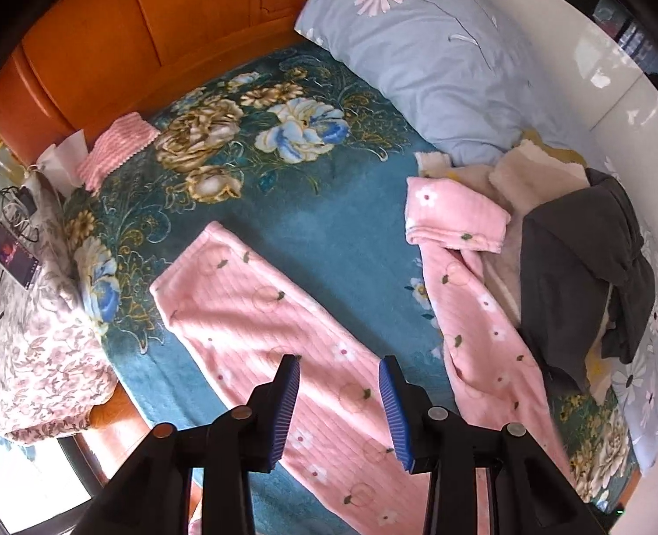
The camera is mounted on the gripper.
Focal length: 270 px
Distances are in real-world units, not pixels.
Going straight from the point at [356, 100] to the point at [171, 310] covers 0.574 m.
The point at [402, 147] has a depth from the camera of 0.501 m.
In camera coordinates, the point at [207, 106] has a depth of 0.526 m.
